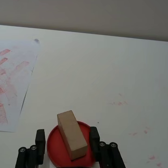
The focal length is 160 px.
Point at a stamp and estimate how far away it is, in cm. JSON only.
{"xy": [71, 131], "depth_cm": 16.7}
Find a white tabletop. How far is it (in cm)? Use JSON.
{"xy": [128, 76], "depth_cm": 27.0}
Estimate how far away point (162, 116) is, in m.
0.230
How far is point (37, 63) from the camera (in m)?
0.289
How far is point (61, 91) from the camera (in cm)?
25.6
